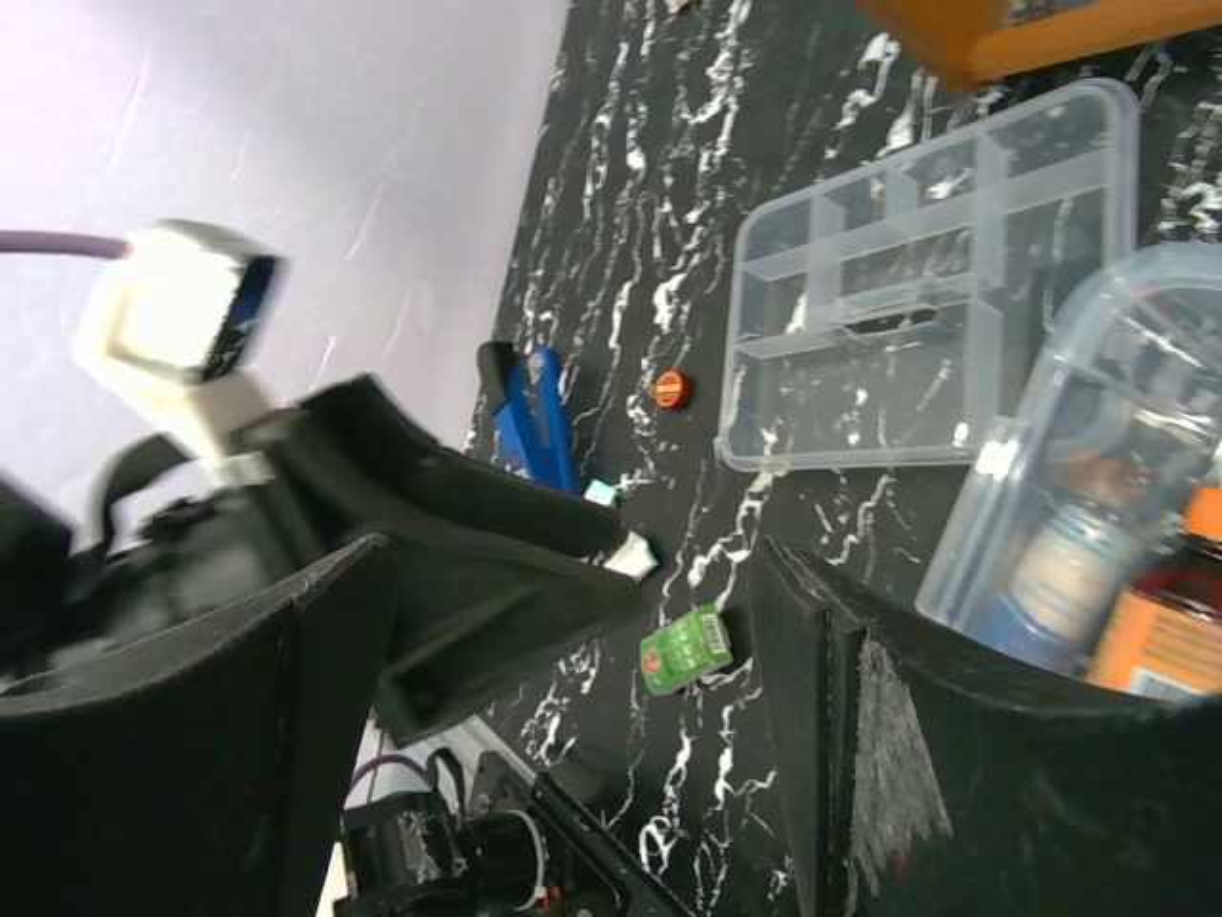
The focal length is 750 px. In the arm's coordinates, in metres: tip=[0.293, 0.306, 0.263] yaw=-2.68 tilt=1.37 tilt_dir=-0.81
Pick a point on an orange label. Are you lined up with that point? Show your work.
Orange label: at (1159, 650)
Spot straight below the gripper: (1090, 628)
Offset right in the image ~ 0.036 m
Offset up in the image ~ -0.013 m
Image right, in the arm's axes = (cos(yaw), sin(yaw)) = (cos(-2.68), sin(-2.68)) = (-0.895, -0.445)
Image up, in the arm's axes = (-sin(yaw), cos(yaw)) = (0.445, -0.895)
Move = offset right * image right + offset up * image up = 0.036 * (-0.895, -0.445) + (-0.013) * (0.445, -0.895) = (-0.038, -0.004) m
Target = tip + move = (0.293, 0.306) + (-0.038, -0.004) = (0.255, 0.302) m
Distance to move = sqrt((-0.038)**2 + (-0.004)**2) = 0.038 m
Lined up (within 0.02 m)? 0.038 >= 0.02, so no
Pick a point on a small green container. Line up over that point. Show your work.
Small green container: at (690, 648)
Spot straight below the gripper: (1090, 628)
Offset right in the image ~ -0.199 m
Offset up in the image ~ 0.008 m (measured parallel to the ground, though from here the point appears below the landing spot)
Image right, in the arm's axes = (cos(yaw), sin(yaw)) = (cos(-2.68), sin(-2.68)) = (-0.895, -0.445)
Image up, in the arm's axes = (-sin(yaw), cos(yaw)) = (0.445, -0.895)
Move = offset right * image right + offset up * image up = -0.199 * (-0.895, -0.445) + 0.008 * (0.445, -0.895) = (0.182, 0.081) m
Target = tip + move = (0.293, 0.306) + (0.182, 0.081) = (0.475, 0.387) m
Distance to move = sqrt(0.182**2 + 0.081**2) = 0.199 m
Lined up before moving (within 0.02 m)? 0.199 >= 0.02, so no
